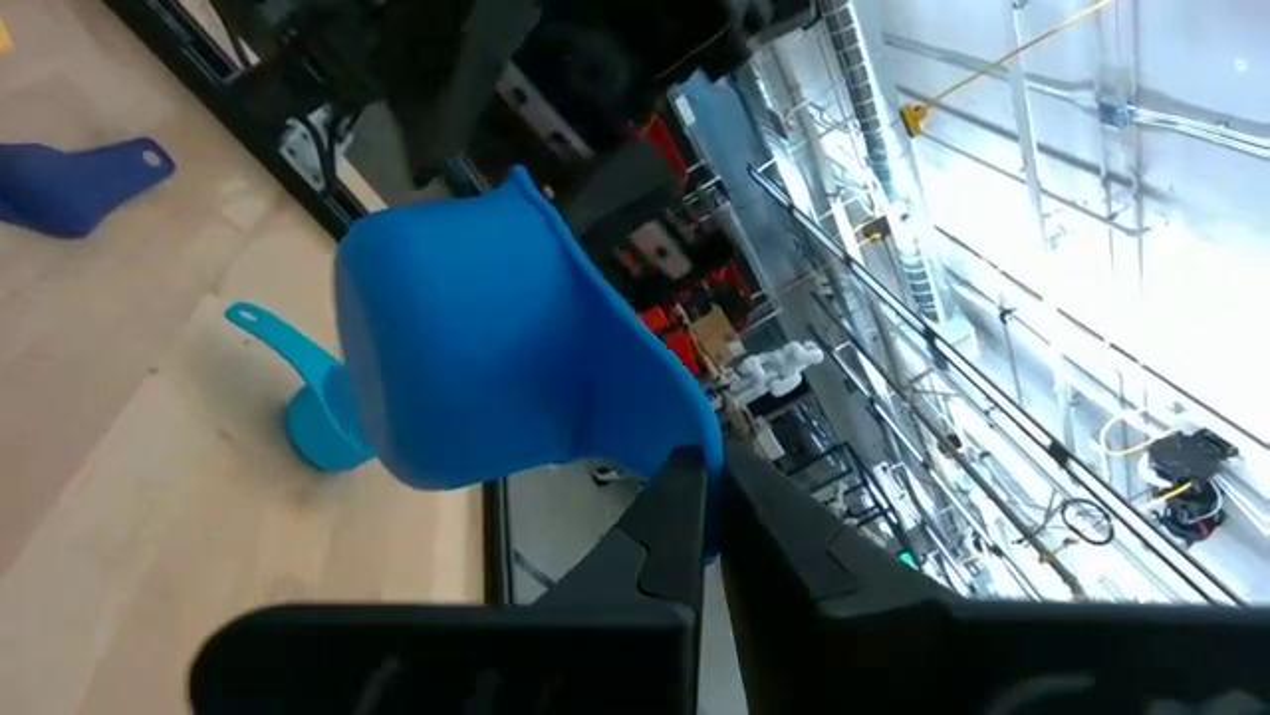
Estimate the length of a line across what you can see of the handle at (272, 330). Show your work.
Real size ≈ 7.0 cm
Endpoints: (237, 302), (326, 375)
Apparent size = √((326 − 237)² + (375 − 302)²) = 115 px
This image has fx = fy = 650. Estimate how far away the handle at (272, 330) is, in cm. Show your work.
Depth = focal length × real size / apparent size = 650 × 7.0 / 115 = 39.6 cm
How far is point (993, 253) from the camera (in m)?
4.131
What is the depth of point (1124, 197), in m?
2.974
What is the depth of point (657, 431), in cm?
12.6
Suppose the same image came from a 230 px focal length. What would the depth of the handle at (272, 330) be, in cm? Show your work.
Depth = focal length × real size / apparent size = 230 × 7.0 / 115 = 14.0 cm
